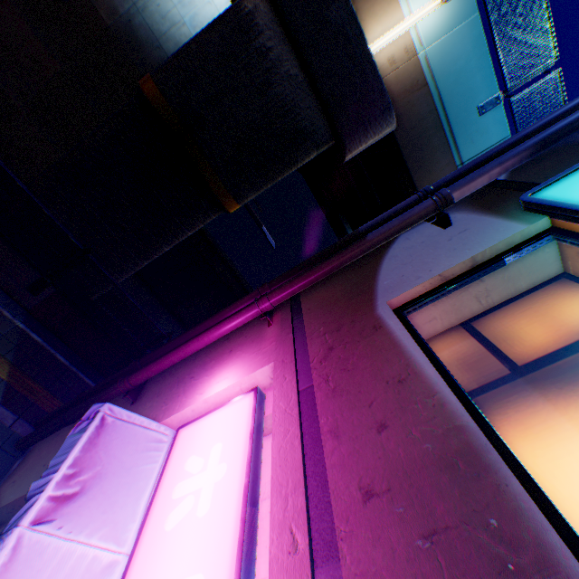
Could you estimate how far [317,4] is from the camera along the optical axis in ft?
18.5

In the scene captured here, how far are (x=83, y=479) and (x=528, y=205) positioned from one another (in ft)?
16.6

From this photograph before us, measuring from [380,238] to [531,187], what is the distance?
64.9 inches

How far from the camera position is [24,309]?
6.48m

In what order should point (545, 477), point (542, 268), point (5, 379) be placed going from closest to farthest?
point (545, 477)
point (542, 268)
point (5, 379)

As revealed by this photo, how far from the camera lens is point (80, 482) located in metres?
2.78

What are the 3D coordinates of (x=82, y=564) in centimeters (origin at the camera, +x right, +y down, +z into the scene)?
(-165, 219, 231)

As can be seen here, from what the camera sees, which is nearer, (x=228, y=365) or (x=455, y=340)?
(x=455, y=340)

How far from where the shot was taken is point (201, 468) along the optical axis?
8.64ft

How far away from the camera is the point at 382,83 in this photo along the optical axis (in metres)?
6.20

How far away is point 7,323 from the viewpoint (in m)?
6.09

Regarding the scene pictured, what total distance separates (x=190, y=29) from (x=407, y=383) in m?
17.6

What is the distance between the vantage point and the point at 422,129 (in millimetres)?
7332

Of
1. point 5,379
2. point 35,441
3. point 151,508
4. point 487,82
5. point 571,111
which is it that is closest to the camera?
point 151,508

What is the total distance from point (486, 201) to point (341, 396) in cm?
296

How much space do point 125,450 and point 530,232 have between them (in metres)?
4.72

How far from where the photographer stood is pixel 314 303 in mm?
3799

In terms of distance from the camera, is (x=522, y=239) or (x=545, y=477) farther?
(x=522, y=239)

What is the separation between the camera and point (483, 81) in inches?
273

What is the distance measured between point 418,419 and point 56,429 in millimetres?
5621

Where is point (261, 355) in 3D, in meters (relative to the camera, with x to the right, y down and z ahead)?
(-0.33, 0.80, 3.46)

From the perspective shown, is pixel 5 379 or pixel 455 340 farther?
pixel 5 379

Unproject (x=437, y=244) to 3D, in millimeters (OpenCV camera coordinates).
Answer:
(1682, -509, 3291)
